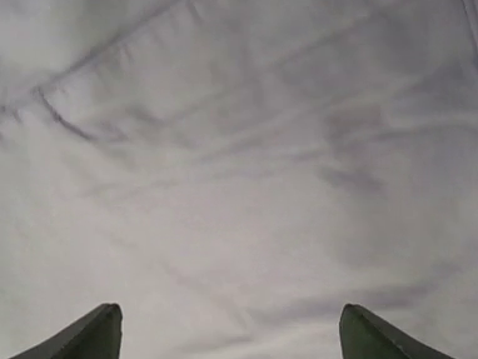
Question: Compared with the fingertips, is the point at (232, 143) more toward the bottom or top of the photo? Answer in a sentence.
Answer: The point at (232, 143) is closer to the top edge than the fingertips.

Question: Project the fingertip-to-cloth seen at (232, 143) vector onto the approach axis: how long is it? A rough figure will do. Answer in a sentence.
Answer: Depth-wise, along the approach, the cloth lies in front of the fingers by 3 inches.

